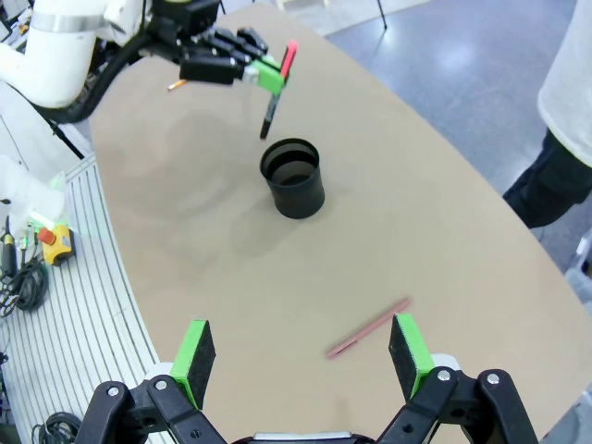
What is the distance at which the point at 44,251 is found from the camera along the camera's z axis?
0.68 meters

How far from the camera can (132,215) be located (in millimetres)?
578

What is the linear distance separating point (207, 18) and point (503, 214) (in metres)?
0.51

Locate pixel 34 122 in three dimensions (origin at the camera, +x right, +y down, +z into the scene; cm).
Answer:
(-128.1, -52.9, 122.2)

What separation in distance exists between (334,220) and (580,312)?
0.44m

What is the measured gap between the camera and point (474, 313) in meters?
0.42

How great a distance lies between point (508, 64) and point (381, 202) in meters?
2.28

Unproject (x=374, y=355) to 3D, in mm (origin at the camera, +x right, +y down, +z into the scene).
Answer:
(105, 169, 424)

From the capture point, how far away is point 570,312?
38.8 centimetres

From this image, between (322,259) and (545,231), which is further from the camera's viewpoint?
(545,231)

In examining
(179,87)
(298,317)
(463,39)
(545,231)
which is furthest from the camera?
(463,39)

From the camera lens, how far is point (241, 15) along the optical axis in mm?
820

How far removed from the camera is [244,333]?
0.46 meters

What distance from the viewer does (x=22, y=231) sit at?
69.9 centimetres

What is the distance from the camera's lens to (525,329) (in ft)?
1.30

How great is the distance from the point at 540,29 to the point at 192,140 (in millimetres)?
3236

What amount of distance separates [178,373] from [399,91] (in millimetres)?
2098

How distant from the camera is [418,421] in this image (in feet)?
0.24

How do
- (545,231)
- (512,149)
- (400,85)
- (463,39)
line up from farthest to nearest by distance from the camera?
1. (463,39)
2. (400,85)
3. (512,149)
4. (545,231)

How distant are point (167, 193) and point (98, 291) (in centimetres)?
31.8

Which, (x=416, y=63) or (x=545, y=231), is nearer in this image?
(x=545, y=231)

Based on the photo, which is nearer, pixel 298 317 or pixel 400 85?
pixel 298 317

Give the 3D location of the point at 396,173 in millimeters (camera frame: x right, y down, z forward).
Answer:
(165, -94, 532)
